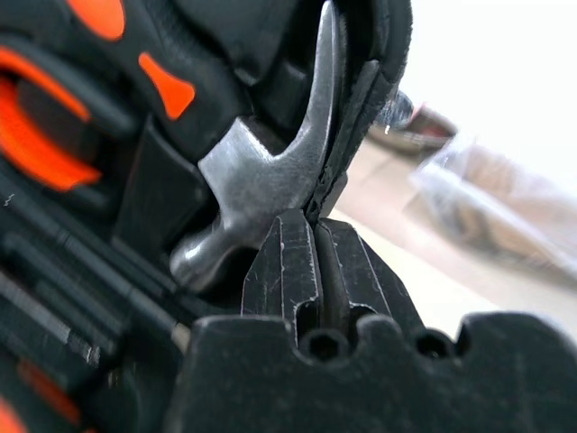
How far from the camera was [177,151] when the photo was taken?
128 millimetres

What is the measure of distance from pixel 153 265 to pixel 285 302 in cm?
10.5

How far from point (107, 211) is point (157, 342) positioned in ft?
0.19

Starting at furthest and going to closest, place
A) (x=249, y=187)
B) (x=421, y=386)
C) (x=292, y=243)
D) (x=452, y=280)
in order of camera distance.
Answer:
(x=452, y=280) > (x=249, y=187) > (x=292, y=243) > (x=421, y=386)

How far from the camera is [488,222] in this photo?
0.28m

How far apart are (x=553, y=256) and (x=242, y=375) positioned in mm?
314

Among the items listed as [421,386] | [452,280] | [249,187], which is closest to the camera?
[421,386]

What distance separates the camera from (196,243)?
0.454 ft

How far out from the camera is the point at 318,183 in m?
0.10

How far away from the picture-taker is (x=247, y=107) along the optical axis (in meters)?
0.11

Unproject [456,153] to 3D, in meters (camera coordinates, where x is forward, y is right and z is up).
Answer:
(0.309, 0.150, 0.054)

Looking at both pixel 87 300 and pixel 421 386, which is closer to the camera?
pixel 421 386

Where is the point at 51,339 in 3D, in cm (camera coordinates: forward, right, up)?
(13.1, -8.5, -4.6)

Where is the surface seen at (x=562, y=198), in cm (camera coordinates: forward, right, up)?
(31.7, 24.9, 1.6)

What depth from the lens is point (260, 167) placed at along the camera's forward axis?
10.9 cm

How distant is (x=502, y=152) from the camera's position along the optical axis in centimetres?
32.6

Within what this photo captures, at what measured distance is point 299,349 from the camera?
62mm

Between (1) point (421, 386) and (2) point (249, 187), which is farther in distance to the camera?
(2) point (249, 187)

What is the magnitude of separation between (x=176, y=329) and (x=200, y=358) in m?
0.10

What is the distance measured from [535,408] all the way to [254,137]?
89mm

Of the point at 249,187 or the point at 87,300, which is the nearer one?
the point at 249,187

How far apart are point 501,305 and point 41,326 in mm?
269

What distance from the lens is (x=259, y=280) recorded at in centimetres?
7.2
